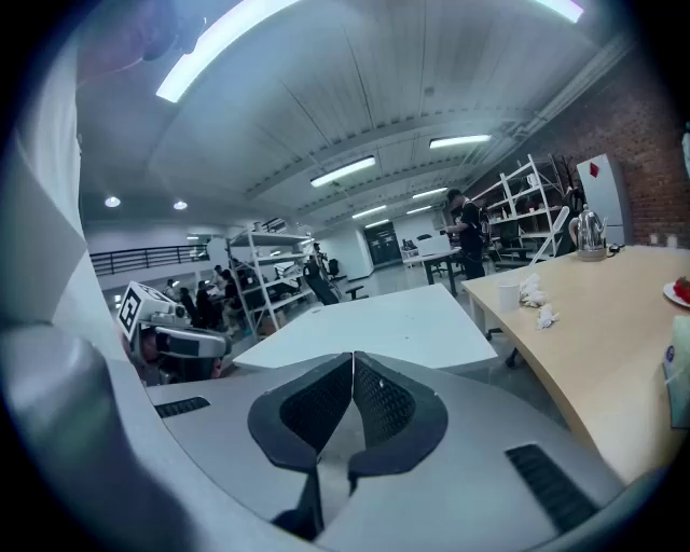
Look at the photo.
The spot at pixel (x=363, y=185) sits 411.3 centimetres from the camera.
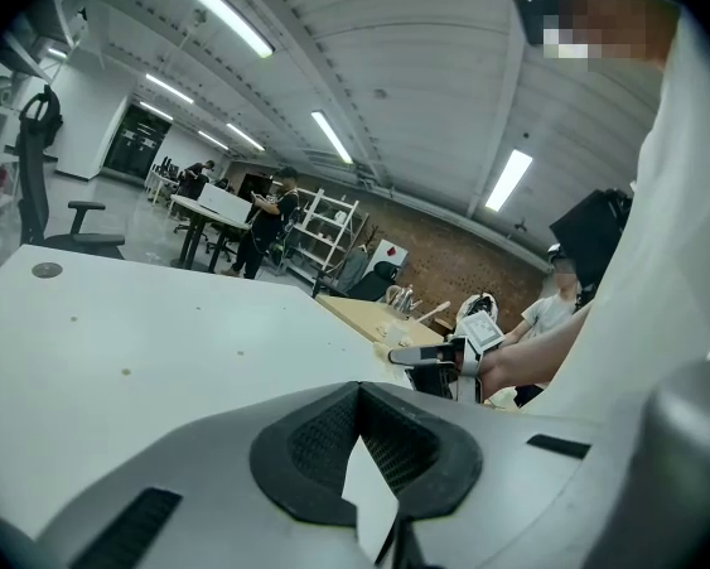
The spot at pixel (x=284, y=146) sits 414.5 centimetres from the camera.
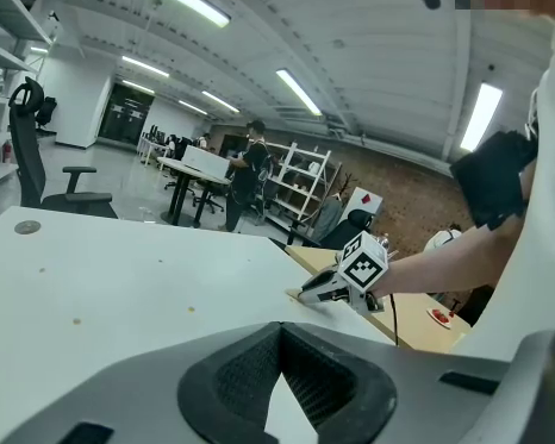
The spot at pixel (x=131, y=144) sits 485.5 centimetres from the camera.
